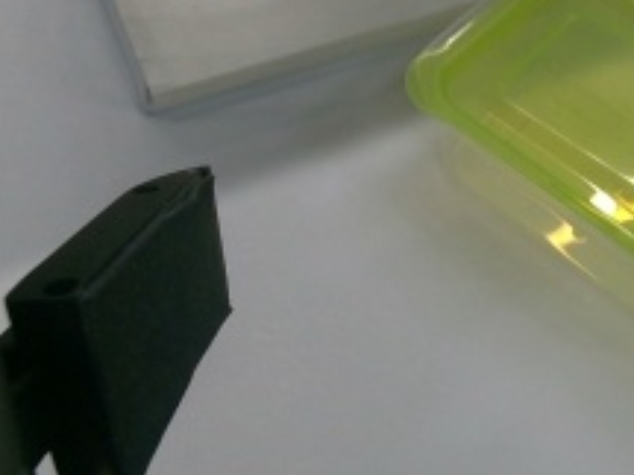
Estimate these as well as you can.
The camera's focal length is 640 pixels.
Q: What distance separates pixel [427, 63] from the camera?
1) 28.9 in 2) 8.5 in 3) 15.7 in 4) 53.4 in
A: 2)
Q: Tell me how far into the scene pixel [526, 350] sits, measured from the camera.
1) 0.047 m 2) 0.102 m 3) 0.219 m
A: 3)
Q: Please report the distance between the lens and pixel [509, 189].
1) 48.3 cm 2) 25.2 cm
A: 2)
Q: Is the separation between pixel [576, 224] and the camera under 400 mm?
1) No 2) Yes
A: 2)
